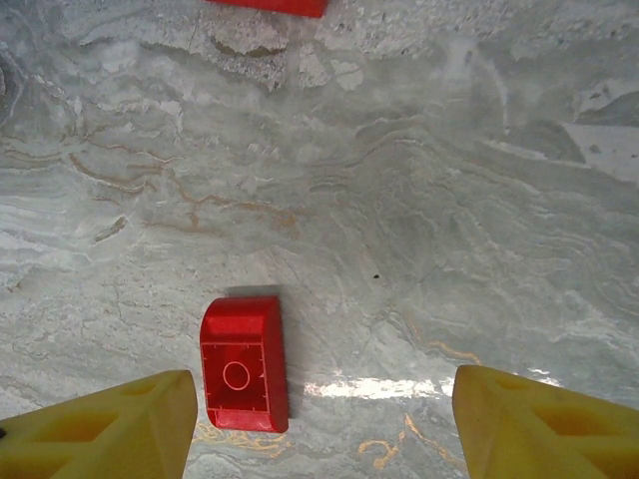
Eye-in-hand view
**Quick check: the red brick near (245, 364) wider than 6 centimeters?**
No

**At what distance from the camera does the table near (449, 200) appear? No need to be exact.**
16 centimeters

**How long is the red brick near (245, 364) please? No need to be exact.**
6 centimeters

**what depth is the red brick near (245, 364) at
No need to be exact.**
17 centimeters

